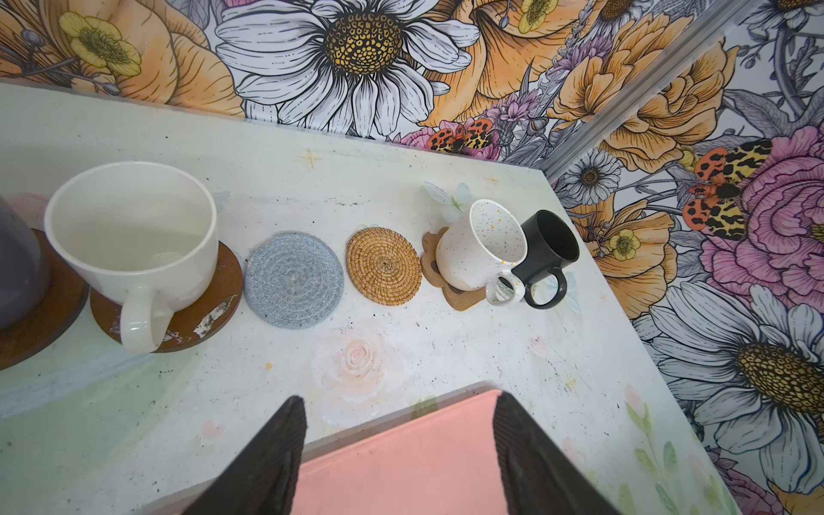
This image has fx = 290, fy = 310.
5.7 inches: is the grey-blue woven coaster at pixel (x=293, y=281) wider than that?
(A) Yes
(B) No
B
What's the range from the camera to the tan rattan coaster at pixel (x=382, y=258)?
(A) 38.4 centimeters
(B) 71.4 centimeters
A
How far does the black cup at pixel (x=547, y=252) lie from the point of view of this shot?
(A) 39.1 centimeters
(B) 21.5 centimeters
A
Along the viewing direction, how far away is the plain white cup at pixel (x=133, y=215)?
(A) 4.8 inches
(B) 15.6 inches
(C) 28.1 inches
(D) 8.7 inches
D
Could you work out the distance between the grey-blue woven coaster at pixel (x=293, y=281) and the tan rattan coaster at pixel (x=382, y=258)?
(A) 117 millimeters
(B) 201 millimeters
A
